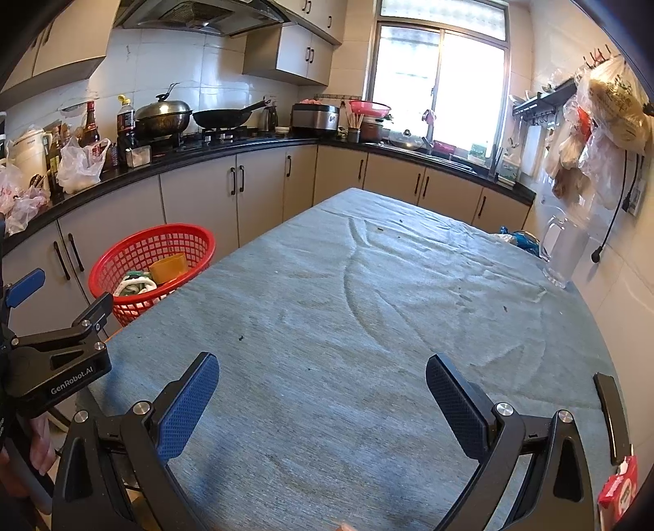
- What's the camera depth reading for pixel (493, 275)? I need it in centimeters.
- 37.0 cm
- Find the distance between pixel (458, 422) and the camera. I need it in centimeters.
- 7.1 cm
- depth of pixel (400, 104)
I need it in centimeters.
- 160.9 cm
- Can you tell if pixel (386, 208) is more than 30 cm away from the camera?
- Yes
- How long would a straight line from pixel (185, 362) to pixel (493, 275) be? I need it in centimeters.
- 46.6 cm
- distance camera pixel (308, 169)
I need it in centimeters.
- 154.7 cm
